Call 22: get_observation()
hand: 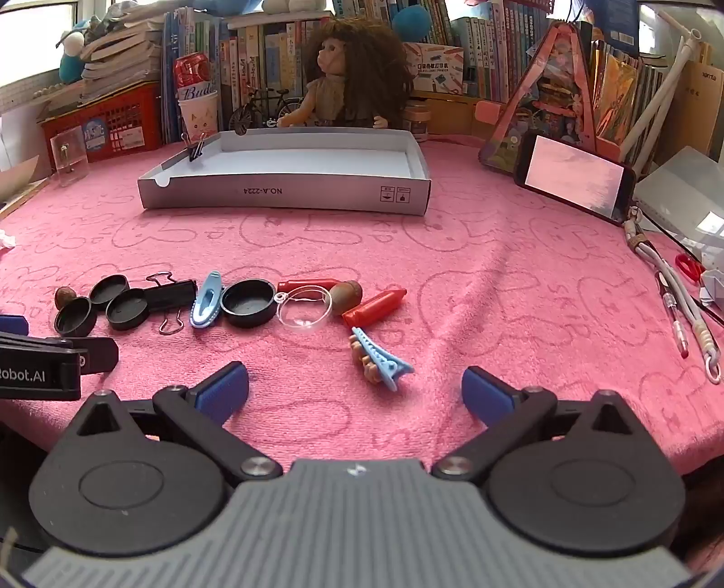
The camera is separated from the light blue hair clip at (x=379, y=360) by 153 millimeters.
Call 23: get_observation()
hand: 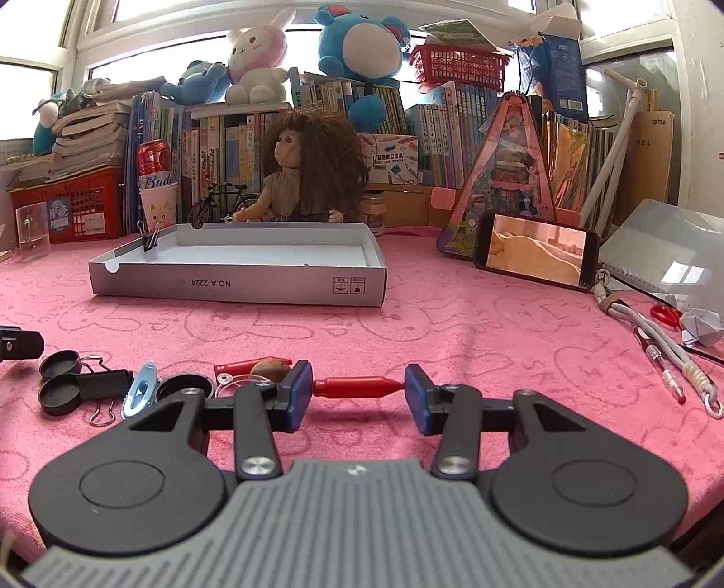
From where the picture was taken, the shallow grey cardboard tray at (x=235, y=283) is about 281 millimeters away.
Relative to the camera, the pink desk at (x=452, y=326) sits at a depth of 266 millimeters.
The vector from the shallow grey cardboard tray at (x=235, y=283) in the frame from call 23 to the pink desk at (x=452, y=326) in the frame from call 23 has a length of 186 millimeters.
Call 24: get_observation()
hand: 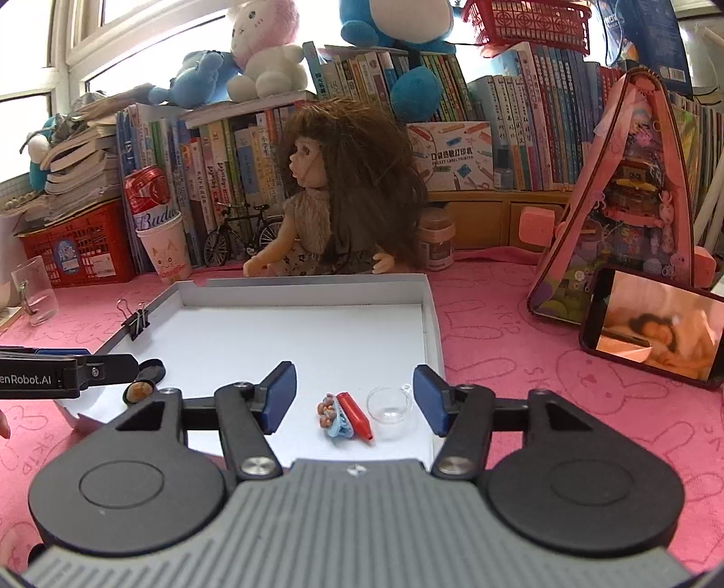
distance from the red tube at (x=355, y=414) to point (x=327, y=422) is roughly 19 millimeters
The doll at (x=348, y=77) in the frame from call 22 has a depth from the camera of 462 millimeters.
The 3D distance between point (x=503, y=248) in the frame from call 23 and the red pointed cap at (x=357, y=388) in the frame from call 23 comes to 339 millimeters.
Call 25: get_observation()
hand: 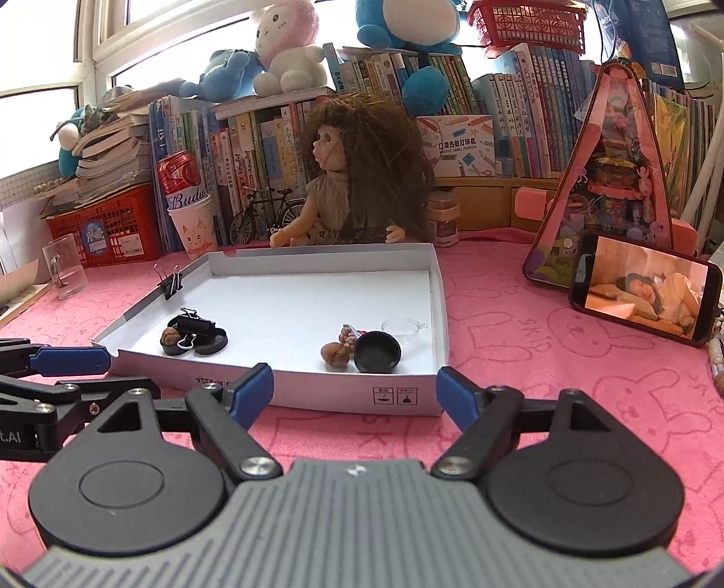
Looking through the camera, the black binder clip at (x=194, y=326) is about 283 millimeters away.
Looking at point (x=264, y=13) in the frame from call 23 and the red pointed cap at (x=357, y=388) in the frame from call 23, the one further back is point (x=264, y=13) in the frame from call 23.
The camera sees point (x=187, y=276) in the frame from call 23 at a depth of 276 millimeters.
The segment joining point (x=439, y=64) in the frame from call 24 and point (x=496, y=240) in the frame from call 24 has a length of 277 millimeters.
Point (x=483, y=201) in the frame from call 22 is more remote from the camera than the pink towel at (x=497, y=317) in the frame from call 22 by 149 millimeters.
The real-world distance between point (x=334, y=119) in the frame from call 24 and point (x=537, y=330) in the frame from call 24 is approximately 296 millimeters.
